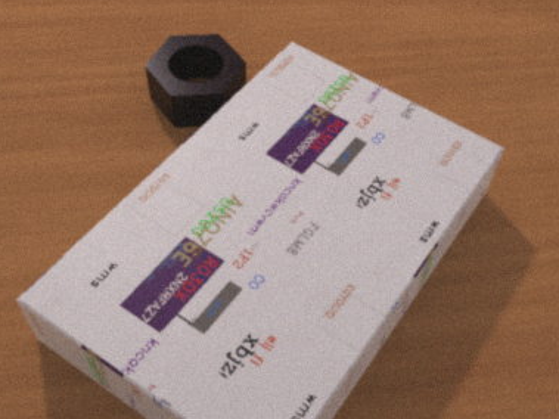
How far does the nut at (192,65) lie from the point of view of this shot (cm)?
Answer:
Approximately 34.2 cm.
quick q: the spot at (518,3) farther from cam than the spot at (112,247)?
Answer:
yes
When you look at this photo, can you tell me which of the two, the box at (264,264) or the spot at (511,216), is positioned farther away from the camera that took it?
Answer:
The farther one is the spot at (511,216).
